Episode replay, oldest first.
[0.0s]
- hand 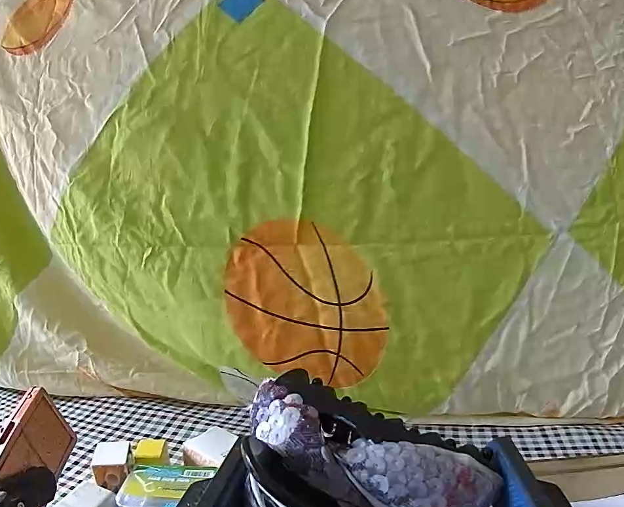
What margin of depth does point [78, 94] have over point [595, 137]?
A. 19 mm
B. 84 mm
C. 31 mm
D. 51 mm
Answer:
D. 51 mm
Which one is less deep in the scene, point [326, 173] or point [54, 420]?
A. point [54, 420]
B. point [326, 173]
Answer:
A. point [54, 420]
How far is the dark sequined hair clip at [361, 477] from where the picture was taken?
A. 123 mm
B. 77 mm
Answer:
B. 77 mm
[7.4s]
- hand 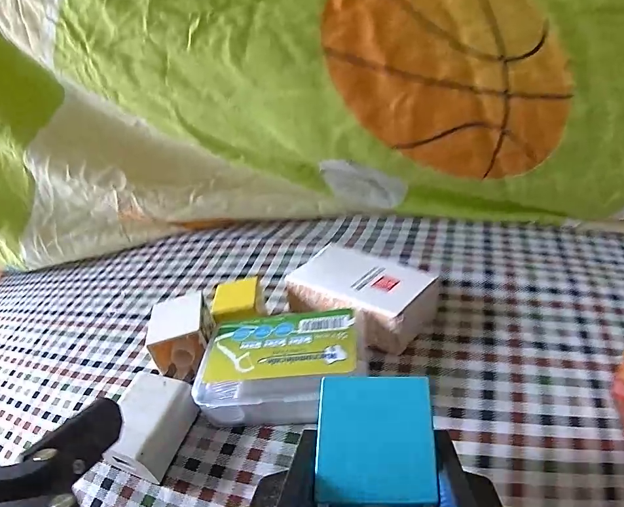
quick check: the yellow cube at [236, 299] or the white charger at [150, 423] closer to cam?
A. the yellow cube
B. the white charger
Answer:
B. the white charger
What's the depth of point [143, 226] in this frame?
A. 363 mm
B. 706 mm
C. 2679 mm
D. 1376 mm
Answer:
A. 363 mm
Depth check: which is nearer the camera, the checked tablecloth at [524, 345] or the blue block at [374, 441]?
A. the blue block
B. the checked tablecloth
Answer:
A. the blue block
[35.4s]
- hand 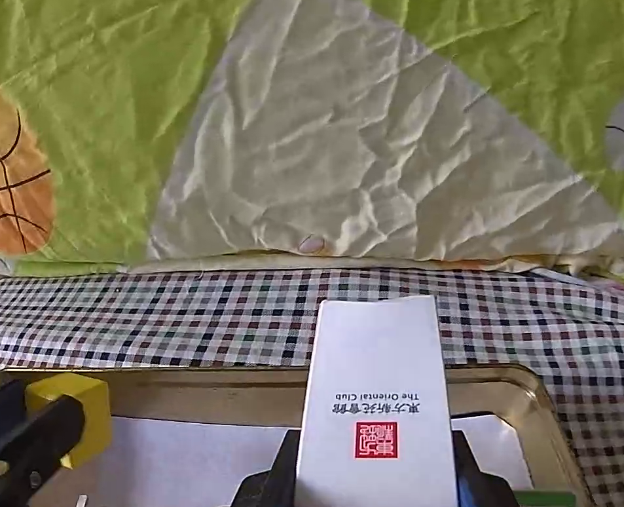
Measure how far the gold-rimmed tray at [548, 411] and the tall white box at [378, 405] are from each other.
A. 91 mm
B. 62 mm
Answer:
A. 91 mm
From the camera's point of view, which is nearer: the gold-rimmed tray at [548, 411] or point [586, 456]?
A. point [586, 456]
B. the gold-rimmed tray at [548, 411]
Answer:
B. the gold-rimmed tray at [548, 411]
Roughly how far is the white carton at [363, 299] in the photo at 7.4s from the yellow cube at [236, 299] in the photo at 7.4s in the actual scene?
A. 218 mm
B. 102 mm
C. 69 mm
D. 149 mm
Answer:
C. 69 mm
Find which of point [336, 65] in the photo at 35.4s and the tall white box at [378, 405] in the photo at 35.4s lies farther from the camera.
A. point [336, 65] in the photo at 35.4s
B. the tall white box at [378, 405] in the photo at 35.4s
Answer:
A. point [336, 65] in the photo at 35.4s
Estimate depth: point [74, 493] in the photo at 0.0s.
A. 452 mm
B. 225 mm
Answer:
B. 225 mm
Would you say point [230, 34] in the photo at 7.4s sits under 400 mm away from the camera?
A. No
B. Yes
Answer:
B. Yes
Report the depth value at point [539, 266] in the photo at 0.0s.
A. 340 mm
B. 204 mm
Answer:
A. 340 mm
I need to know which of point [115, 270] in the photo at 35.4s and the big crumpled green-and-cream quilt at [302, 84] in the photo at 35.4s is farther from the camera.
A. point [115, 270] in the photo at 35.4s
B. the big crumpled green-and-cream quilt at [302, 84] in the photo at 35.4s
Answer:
A. point [115, 270] in the photo at 35.4s
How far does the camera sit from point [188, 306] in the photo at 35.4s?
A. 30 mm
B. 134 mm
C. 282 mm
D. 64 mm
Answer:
C. 282 mm
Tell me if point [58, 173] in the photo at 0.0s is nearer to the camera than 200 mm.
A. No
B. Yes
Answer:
A. No
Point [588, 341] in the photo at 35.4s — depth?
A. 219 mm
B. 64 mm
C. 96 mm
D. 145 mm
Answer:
A. 219 mm
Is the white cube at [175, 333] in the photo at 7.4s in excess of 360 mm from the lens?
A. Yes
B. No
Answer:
B. No
